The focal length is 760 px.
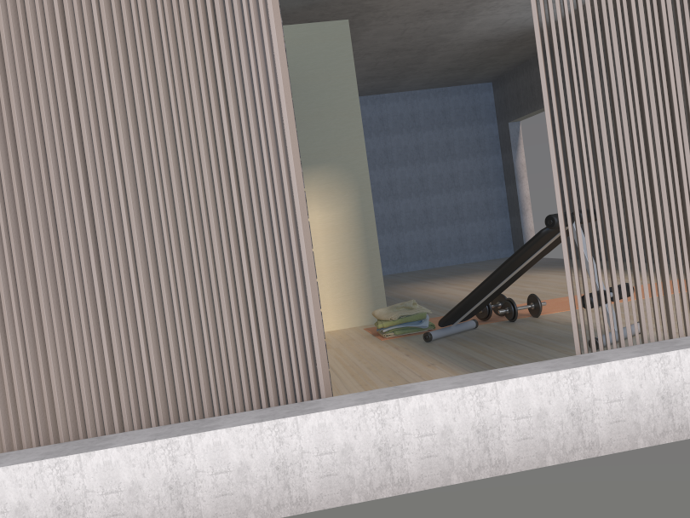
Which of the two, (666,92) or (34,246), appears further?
(666,92)

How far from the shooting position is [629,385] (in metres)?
2.58

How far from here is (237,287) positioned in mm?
2577

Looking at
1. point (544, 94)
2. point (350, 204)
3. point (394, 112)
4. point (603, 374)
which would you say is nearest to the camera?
point (603, 374)

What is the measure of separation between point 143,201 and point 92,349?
522 millimetres

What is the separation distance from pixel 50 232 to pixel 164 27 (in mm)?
778

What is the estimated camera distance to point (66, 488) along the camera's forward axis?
7.56 feet

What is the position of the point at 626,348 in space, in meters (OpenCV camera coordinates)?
(1.02, 0.33, 2.74)

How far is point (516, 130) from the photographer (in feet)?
37.5

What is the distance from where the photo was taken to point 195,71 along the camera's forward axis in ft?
8.36

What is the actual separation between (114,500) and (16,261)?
83cm

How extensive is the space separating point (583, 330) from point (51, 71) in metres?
2.06

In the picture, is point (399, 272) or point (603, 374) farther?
point (399, 272)

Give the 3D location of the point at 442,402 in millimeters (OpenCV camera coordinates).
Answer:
(319, 470, 2481)

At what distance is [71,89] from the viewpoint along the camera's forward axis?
2.48m

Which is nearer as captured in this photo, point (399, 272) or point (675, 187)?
point (675, 187)

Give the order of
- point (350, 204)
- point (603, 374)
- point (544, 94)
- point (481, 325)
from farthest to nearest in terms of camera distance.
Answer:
point (350, 204), point (481, 325), point (544, 94), point (603, 374)

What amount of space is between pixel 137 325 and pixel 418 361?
7.18 feet

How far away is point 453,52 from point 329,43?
3.48 metres

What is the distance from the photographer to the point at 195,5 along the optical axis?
2.55m

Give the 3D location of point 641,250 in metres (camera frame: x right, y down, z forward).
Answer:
(1.10, -0.03, 2.80)

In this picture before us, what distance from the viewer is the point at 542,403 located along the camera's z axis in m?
2.54

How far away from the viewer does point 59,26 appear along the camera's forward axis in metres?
2.46
